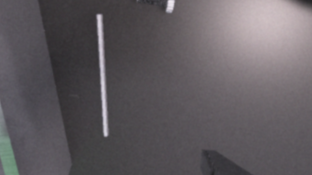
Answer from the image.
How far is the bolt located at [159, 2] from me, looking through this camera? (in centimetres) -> 19.0 cm from the camera.
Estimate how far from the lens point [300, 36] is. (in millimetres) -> Depth: 209 mm.
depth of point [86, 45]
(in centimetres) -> Approximately 20.1 cm.
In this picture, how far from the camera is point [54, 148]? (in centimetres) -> Approximately 18.9 cm.
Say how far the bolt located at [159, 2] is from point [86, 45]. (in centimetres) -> Looks like 5.1 cm.
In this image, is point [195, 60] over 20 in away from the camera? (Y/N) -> N
